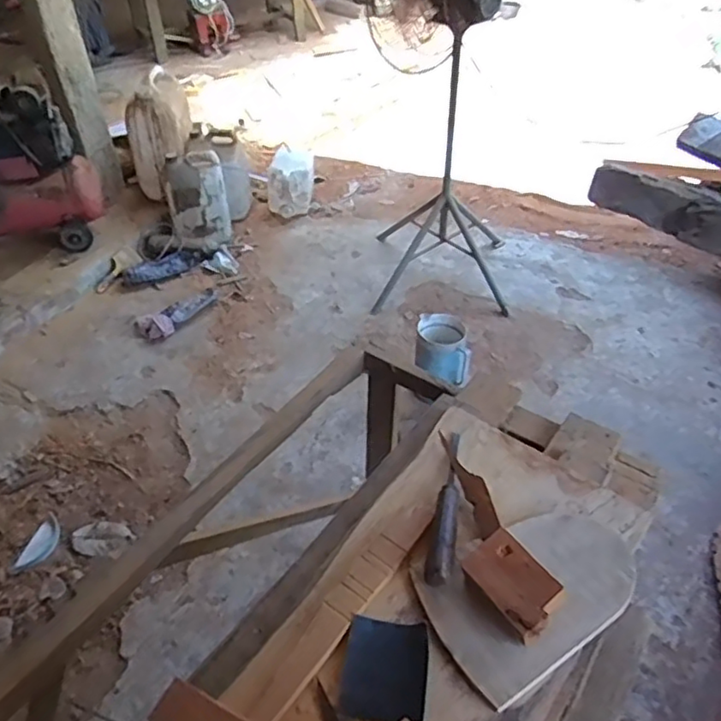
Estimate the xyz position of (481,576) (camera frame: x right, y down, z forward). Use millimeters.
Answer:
(129, 229, 678)

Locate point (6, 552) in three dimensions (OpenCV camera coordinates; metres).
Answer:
(-0.860, 0.466, 1.581)

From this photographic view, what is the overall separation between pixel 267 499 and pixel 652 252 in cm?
196.6

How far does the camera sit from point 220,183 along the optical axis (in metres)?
2.46

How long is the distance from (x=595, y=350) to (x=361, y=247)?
39.50 inches

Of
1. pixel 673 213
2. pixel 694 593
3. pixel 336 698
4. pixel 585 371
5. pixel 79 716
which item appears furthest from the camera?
pixel 673 213

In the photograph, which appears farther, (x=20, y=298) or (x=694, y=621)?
(x=20, y=298)

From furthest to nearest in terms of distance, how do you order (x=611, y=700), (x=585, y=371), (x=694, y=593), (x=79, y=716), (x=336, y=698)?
(x=585, y=371), (x=694, y=593), (x=79, y=716), (x=611, y=700), (x=336, y=698)

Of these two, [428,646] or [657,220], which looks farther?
[657,220]

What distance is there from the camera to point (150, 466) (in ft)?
5.76

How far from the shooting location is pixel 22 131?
2101 millimetres

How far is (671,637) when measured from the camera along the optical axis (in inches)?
53.85

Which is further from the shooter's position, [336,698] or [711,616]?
[711,616]

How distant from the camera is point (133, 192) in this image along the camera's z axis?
103.71 inches

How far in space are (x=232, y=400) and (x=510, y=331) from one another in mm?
959

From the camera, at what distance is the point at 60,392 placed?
1.96m

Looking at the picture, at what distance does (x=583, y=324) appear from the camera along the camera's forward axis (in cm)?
221.6

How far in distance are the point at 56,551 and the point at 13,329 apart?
33.27 inches

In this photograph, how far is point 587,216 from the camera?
8.870 ft

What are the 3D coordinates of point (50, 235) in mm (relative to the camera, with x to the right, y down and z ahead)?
(-1158, -467, 2369)

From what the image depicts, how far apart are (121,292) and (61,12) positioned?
3.316 ft

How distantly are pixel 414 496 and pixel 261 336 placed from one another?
1421mm

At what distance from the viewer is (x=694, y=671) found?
1319 millimetres
